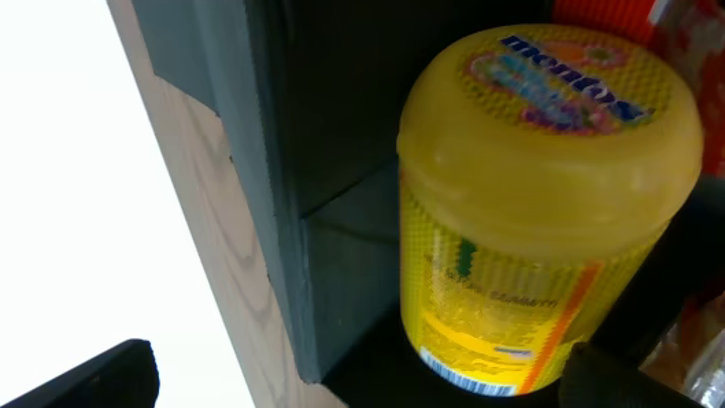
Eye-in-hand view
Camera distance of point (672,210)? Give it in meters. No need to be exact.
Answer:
0.08
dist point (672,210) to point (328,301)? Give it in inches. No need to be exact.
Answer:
3
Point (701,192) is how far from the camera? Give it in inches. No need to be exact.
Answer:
4
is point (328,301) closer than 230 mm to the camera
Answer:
yes
